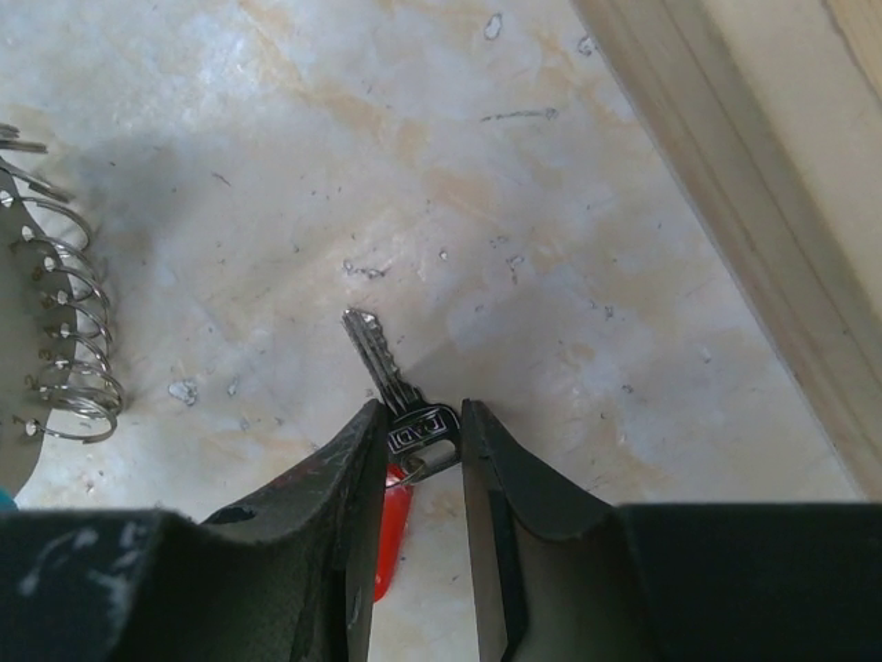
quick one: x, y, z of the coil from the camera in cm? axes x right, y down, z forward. (-10.6, 1.5, 15.5)
